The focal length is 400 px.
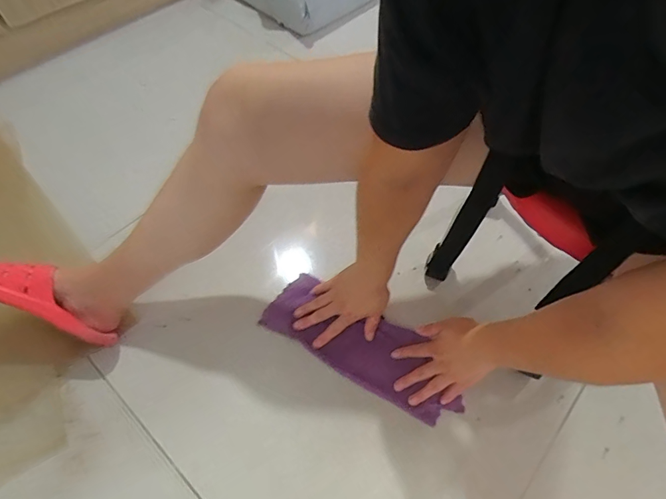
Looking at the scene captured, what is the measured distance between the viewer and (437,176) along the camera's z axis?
399 millimetres

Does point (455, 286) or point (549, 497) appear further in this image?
point (455, 286)

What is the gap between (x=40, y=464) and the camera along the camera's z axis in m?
0.59

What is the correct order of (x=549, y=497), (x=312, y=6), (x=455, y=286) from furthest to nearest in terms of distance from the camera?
(x=312, y=6) → (x=455, y=286) → (x=549, y=497)

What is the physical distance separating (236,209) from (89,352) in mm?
399

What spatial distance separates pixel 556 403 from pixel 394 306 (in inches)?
11.59

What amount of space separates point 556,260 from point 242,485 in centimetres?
67.4

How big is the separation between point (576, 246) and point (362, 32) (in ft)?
3.38

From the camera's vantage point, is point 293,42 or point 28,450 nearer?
point 28,450

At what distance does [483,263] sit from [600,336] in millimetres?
473

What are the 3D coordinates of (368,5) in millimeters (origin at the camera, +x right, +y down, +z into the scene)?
(111, -760, 1253)

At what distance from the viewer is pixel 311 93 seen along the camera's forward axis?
0.45 m

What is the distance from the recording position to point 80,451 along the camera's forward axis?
596 millimetres

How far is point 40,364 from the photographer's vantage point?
0.66 meters

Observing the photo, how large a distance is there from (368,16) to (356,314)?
1.01 metres

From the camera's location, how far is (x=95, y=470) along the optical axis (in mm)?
580

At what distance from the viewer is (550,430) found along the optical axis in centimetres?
62.5

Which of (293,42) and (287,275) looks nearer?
(287,275)

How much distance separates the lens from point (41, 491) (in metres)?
0.57

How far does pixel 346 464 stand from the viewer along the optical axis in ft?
1.93

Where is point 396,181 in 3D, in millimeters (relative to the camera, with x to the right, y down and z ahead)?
(61, -66, 388)

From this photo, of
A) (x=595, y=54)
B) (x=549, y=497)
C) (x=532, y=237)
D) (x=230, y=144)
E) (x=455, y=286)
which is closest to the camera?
(x=595, y=54)

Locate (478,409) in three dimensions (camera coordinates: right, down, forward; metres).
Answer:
(0.229, 0.253, 0.634)
